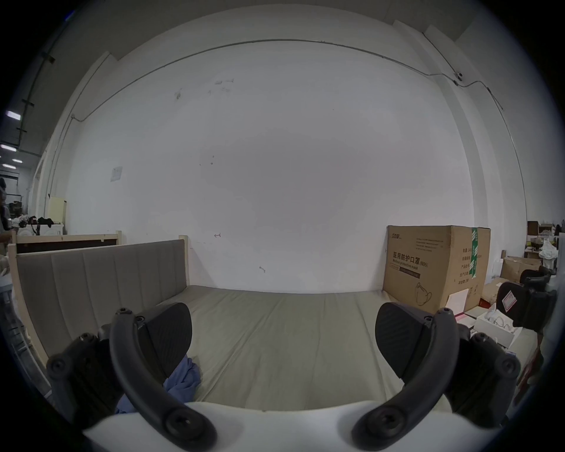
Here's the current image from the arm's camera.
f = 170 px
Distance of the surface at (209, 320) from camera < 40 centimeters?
Nope
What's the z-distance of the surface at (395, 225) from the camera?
Approx. 111.0 centimeters
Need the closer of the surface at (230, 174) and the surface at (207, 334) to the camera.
The surface at (207, 334)
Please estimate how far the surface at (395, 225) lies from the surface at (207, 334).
Approx. 139.1 centimeters
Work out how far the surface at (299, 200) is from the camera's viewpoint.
Approx. 113.1 centimeters
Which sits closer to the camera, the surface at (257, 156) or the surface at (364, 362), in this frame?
The surface at (364, 362)
